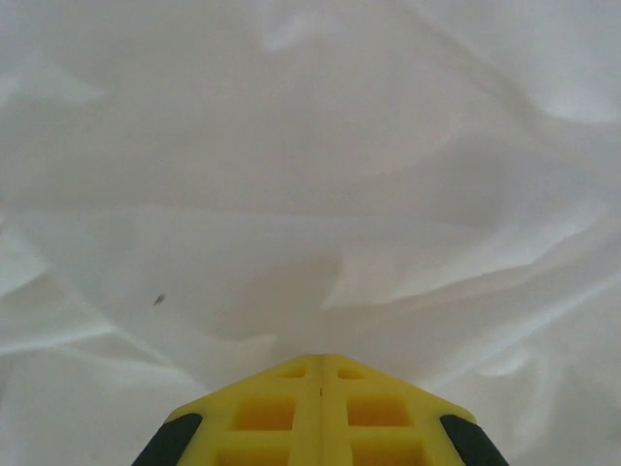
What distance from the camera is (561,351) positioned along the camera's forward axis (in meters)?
0.13

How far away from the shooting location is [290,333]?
13.7 centimetres

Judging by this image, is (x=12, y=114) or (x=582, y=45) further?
(x=12, y=114)

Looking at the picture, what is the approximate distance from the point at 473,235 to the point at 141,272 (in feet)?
0.40

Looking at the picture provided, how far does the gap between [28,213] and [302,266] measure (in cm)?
11.0

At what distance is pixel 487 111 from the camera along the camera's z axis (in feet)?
0.42

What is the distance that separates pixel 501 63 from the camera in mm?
129

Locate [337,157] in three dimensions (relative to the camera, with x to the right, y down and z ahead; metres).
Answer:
(0.008, -0.027, 0.135)

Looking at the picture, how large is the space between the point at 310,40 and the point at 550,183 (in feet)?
0.32

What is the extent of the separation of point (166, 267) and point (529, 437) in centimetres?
14.2

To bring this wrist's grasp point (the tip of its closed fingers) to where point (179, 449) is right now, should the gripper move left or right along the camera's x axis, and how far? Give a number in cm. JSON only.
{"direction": "left", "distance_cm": 2.1}

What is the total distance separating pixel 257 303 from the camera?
138mm

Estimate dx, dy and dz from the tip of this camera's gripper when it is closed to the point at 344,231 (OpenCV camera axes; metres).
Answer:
(0.009, -0.036, 0.042)

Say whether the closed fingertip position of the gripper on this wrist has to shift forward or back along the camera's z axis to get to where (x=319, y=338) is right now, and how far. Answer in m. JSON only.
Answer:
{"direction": "forward", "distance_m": 0.043}

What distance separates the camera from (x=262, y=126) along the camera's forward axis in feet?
0.45

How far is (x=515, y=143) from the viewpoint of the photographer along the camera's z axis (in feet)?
0.42

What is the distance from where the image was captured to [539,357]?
5.05 inches

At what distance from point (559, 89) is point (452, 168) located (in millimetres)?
44

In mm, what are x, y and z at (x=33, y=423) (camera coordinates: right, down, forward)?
(-111, 75, 148)

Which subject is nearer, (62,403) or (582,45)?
(582,45)

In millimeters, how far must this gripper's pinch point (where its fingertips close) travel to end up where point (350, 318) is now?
44

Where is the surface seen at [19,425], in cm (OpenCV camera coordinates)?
(-11.6, 7.6, 14.9)

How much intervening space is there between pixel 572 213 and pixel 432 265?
50 millimetres

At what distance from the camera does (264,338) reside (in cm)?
13.8
